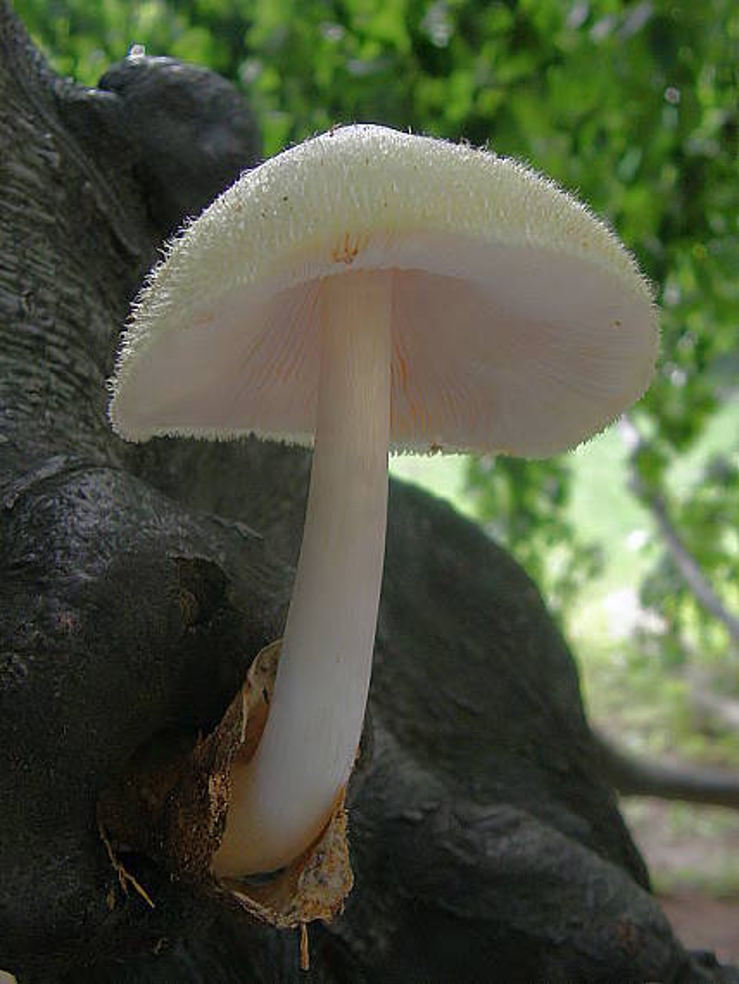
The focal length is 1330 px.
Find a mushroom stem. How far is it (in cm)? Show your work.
Position in the image: (327, 592)
Edges: (275, 867), (378, 271)
Apparent size = √((378 - 275)² + (867 - 271)²) = 605 px
Real size ≈ 13.6 cm
Distance = focal length × real size / apparent size = 1330 × 13.6 / 605 = 29.9 cm
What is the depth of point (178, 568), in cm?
30.7
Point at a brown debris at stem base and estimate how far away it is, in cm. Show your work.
Position in the image: (199, 808)
Edges: (151, 746), (330, 919)
Apparent size = √((330 - 151)² + (919 - 746)²) = 249 px
Real size ≈ 5.6 cm
Distance = focal length × real size / apparent size = 1330 × 5.6 / 249 = 29.9 cm
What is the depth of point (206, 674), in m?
0.32
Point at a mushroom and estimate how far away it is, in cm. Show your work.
Position in the image: (365, 375)
Edges: (214, 867), (453, 147)
Apparent size = √((453 - 214)² + (867 - 147)²) = 759 px
Real size ≈ 17.0 cm
Distance = focal length × real size / apparent size = 1330 × 17.0 / 759 = 29.8 cm
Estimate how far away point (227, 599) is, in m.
0.32
